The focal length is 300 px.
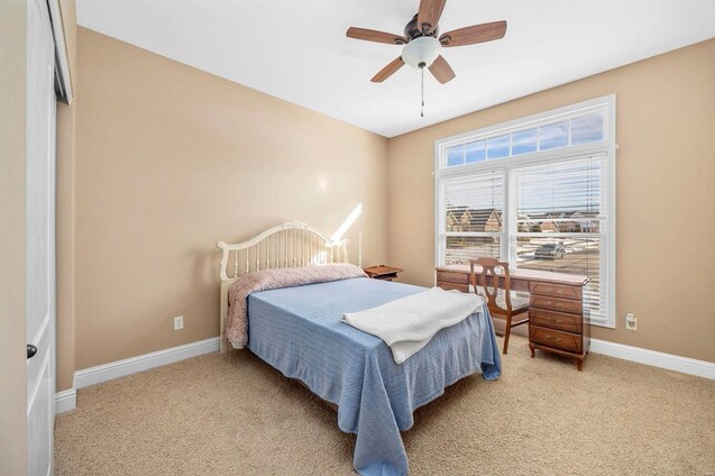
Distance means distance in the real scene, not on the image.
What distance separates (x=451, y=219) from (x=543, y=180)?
3.90ft

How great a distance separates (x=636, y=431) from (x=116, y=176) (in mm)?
3983

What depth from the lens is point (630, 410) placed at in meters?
2.01

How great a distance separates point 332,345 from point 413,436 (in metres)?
0.71

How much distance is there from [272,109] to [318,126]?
649 millimetres

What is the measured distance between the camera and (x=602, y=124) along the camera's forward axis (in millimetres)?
2956

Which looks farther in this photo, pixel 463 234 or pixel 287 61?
pixel 463 234

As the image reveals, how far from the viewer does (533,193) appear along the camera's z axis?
3.39 m

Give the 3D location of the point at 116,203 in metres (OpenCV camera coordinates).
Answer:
(-1.92, -0.27, 2.40)

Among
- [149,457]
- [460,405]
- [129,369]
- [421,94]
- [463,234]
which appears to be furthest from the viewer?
[463,234]

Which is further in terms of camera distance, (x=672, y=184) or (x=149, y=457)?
(x=672, y=184)

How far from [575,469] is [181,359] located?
293cm

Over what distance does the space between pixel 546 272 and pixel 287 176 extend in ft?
9.88

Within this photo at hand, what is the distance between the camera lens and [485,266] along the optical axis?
3.02 metres

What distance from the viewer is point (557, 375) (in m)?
2.48

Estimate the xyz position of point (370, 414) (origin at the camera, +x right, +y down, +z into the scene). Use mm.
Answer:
(66, 861, 1472)

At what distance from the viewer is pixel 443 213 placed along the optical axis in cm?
422

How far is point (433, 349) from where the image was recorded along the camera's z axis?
1871mm

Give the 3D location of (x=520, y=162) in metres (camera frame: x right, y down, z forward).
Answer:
(1.86, -0.86, 3.44)

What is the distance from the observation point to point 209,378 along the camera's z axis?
2411mm

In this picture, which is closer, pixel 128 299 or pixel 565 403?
pixel 565 403

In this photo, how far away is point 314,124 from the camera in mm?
3803

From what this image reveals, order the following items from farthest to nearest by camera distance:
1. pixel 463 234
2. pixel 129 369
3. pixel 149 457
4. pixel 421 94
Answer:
pixel 463 234 > pixel 421 94 > pixel 129 369 > pixel 149 457
